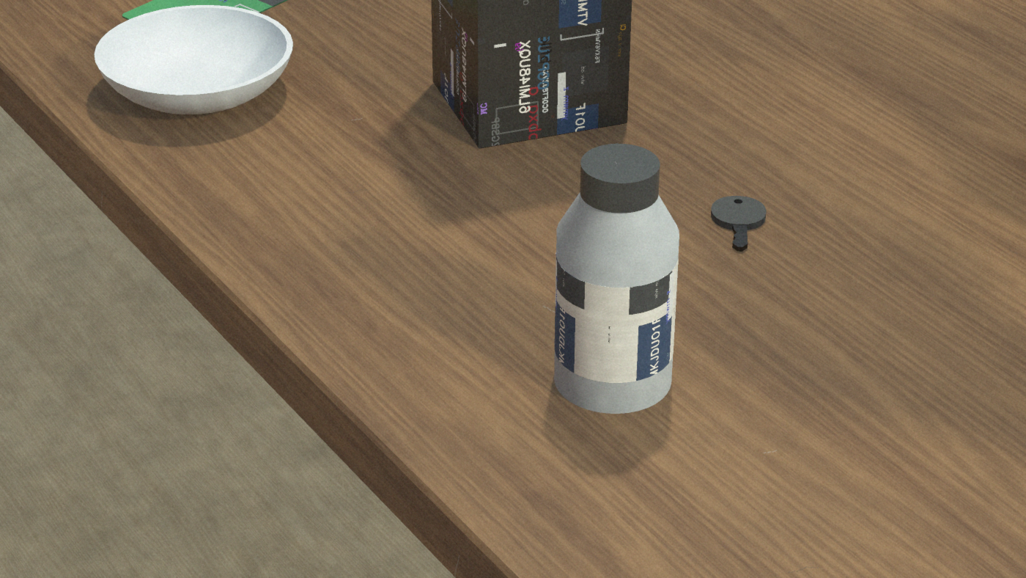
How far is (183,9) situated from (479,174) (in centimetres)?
19.9

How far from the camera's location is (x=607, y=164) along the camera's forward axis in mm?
799

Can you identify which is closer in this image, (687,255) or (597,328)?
(597,328)

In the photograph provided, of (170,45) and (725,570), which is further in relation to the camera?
(170,45)

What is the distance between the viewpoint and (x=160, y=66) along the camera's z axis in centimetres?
107.1

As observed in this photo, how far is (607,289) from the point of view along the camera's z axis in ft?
2.636

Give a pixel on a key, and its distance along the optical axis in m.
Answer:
[739, 217], 0.953 m

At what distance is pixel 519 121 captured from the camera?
1.010m

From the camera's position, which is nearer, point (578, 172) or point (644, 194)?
point (644, 194)

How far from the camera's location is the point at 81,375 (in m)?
2.015

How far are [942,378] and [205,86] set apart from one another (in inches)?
15.99

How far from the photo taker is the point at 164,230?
951mm

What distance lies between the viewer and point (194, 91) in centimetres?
105.0

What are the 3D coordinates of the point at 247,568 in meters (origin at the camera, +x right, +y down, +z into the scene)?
(-0.224, 0.235, 1.783)

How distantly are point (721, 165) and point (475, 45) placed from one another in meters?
0.129

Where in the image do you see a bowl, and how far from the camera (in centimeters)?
(194,58), 107.8 centimeters

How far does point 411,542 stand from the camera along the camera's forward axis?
71.34 inches

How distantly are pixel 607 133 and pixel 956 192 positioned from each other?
0.553ft

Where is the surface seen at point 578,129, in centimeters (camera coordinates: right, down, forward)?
(3.2, -7.7, 102.3)
